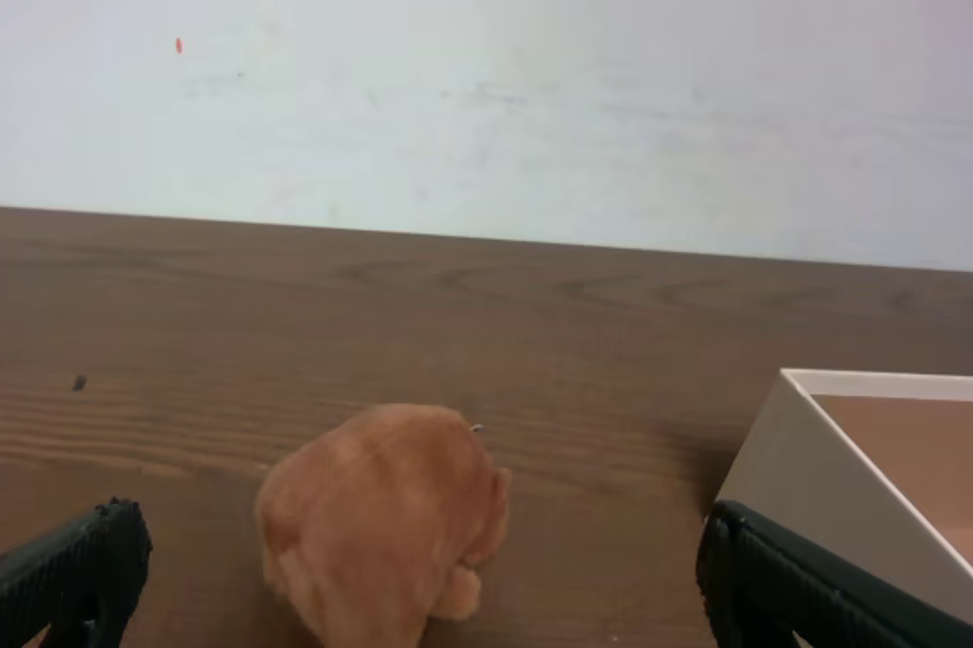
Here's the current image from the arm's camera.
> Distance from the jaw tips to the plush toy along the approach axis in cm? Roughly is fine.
The plush toy is 9 cm ahead.
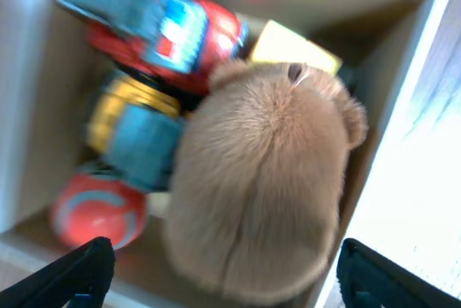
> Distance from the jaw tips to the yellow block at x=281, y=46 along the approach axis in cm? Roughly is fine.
The yellow block at x=281, y=46 is 11 cm ahead.
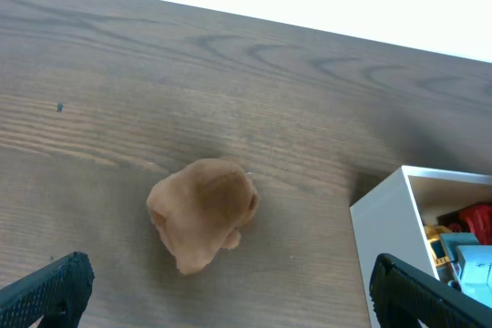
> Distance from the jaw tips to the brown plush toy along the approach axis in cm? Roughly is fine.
The brown plush toy is 14 cm ahead.
